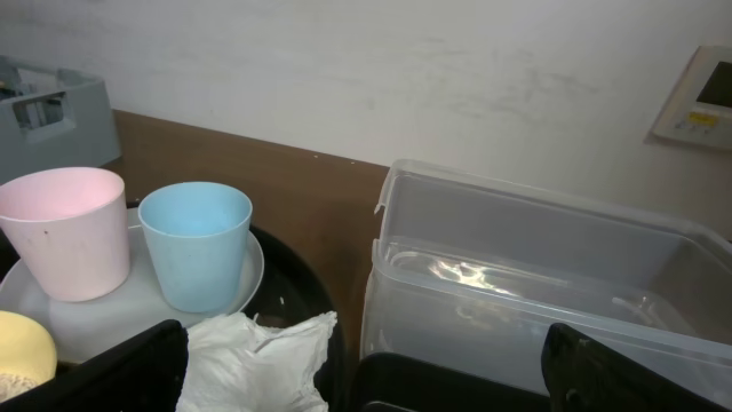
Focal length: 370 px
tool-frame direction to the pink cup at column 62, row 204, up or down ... Down.
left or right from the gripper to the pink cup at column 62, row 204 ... Left.
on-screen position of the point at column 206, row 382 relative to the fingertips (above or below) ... Below.
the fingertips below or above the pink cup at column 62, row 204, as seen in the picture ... Below.
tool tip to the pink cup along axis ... 7.3 in.
